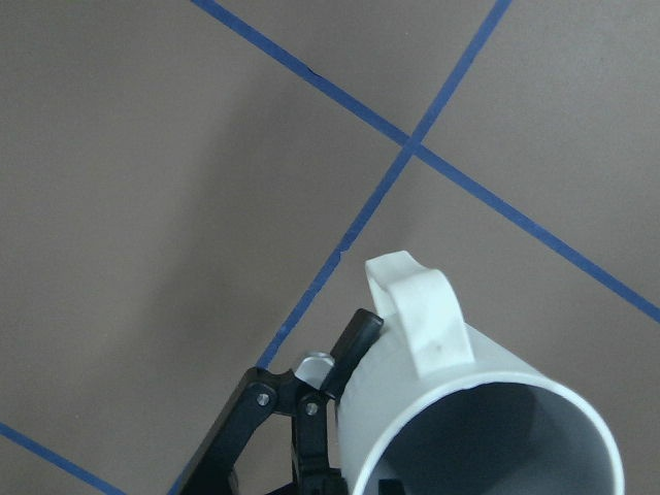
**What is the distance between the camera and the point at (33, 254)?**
39.3 cm.

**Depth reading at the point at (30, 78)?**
37.2 cm.

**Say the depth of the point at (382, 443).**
16.3 cm.

